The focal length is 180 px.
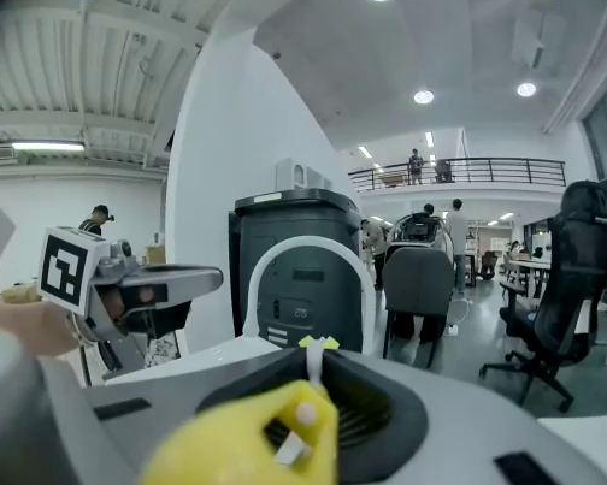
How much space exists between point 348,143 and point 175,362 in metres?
6.786

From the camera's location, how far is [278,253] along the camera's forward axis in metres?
0.283

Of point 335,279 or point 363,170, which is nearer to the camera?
point 335,279

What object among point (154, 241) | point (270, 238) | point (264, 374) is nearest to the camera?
point (264, 374)

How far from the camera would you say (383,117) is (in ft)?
14.966

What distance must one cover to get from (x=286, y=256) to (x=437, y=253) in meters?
0.793

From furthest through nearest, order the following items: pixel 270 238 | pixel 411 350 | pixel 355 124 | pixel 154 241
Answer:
pixel 355 124 > pixel 154 241 > pixel 411 350 > pixel 270 238

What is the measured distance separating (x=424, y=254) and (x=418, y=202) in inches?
208.28

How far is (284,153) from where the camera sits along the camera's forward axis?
2.071 m

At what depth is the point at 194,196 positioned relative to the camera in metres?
0.691

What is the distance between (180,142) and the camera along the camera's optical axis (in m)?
0.641

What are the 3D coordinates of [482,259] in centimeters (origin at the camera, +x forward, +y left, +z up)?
(346.7, -465.5, -32.6)

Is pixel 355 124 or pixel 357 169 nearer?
pixel 355 124

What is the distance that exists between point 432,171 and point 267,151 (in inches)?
216.48

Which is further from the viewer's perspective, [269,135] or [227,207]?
[269,135]

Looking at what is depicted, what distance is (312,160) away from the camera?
2534 mm

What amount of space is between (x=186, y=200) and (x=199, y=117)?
380 mm

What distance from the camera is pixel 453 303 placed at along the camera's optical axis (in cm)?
213.9

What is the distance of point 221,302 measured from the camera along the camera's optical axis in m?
0.769

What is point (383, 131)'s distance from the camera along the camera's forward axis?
5.089 meters

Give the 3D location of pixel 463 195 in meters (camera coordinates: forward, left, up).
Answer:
(4.240, -4.703, 1.536)

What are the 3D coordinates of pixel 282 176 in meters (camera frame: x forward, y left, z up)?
(2.135, 0.256, 0.793)

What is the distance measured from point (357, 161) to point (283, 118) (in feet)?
16.114
